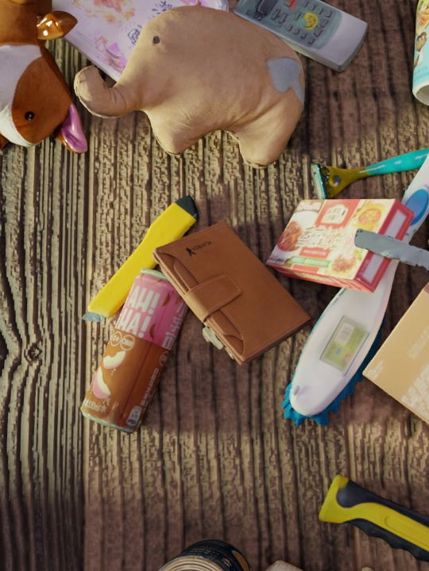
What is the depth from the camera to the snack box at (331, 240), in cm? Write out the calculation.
Edge pixels: (266, 263), (414, 214)
Actual size across the line of sight ≈ 13.7 cm
Size in the image = √((414 - 266)² + (263 - 214)²) = 156 px
Focal length ≈ 730 px
Depth = focal length · actual size / size in the image = 730 · 13.7 / 156 = 64.1 cm
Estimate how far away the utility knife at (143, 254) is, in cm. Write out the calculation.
Edge pixels: (193, 199), (87, 320)
Actual size across the line of sight ≈ 16.0 cm
Size in the image = √((193 - 87)² + (320 - 199)²) = 161 px
Depth = focal length · actual size / size in the image = 730 · 16.0 / 161 = 72.5 cm
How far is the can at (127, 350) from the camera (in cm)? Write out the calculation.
Edge pixels: (165, 276), (105, 426)
Actual size across the line of sight ≈ 15.1 cm
Size in the image = √((165 - 105)² + (426 - 276)²) = 162 px
Depth = focal length · actual size / size in the image = 730 · 15.1 / 162 = 68.0 cm
